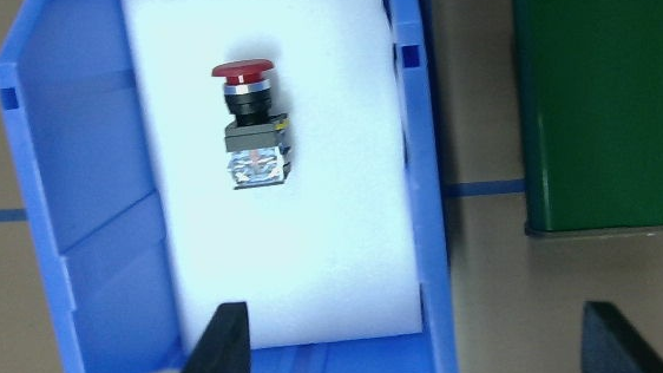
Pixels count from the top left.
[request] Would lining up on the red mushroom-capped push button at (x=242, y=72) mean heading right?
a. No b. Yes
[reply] a
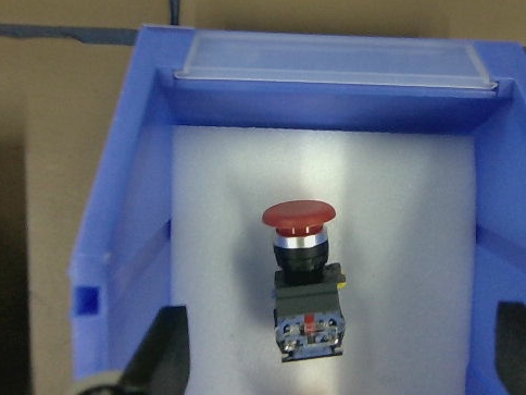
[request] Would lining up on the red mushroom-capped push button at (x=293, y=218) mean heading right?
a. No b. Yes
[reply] a
